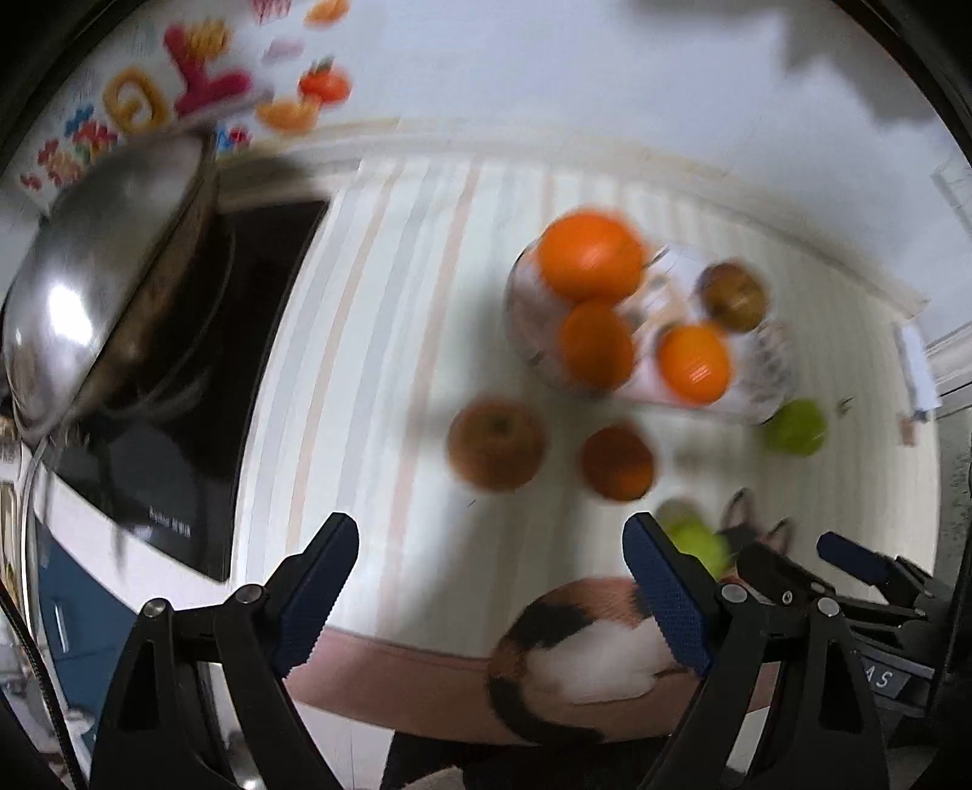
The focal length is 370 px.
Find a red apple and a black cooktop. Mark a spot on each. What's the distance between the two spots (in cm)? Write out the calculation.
Red apple: pixel (496, 443), depth ≈ 21.3 cm
Black cooktop: pixel (212, 364), depth ≈ 27.8 cm
Difference across the image ≈ 27.2 cm
Depth difference = 27.8 - 21.3 = 6.5 cm
Straight-line distance = sqrt(difference across the image^2 + depth difference^2) = sqrt(27.2^2 + 6.5^2) = 28.0 cm
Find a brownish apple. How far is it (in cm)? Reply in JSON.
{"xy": [732, 295], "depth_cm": 24.2}
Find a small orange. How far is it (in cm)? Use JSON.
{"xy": [617, 461], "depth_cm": 22.0}
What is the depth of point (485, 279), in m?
0.306
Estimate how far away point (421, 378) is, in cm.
28.3
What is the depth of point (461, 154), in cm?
33.5
